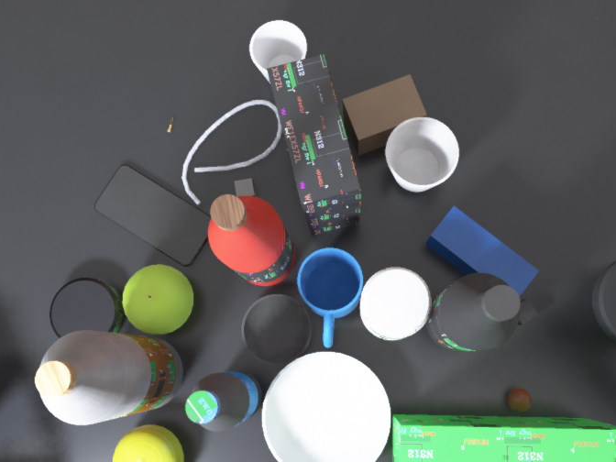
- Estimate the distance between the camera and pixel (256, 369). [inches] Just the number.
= 38.2
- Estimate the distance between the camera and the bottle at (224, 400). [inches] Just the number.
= 30.6
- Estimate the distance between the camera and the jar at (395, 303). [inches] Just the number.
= 33.0
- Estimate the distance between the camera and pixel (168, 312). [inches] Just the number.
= 36.1
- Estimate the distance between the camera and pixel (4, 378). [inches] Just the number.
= 38.8
